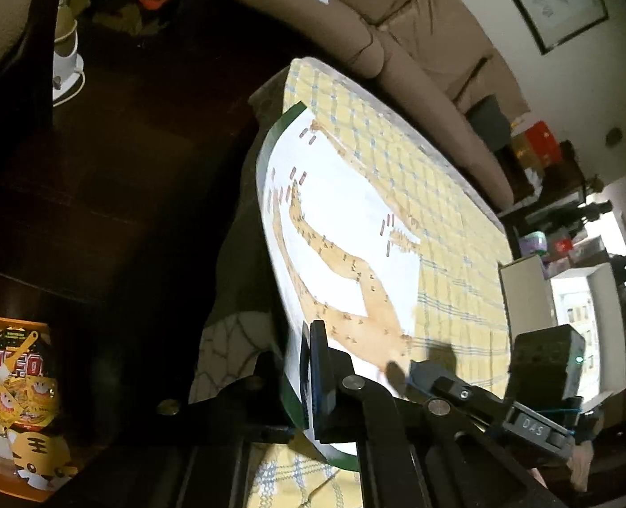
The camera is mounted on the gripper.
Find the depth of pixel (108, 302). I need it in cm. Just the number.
40.3
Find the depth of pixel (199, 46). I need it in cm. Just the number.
72.6
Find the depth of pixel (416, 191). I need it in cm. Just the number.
33.3
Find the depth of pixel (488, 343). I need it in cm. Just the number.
35.0
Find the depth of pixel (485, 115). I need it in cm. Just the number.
121.7
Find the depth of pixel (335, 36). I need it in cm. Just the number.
62.1
